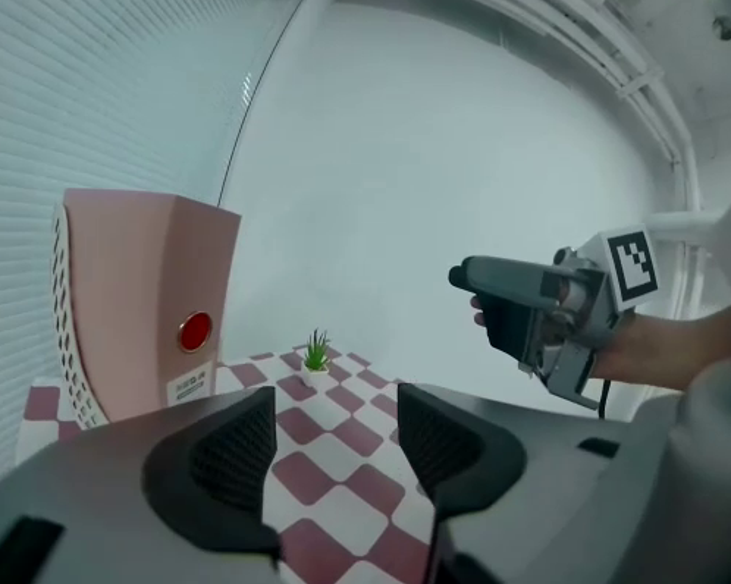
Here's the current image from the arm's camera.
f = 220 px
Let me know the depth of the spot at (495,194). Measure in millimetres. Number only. 1000
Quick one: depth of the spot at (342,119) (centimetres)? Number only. 90
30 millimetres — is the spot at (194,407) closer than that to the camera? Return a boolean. false
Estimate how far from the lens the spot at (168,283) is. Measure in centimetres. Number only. 9
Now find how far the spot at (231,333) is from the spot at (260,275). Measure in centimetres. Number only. 35
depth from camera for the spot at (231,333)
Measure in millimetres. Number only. 1000
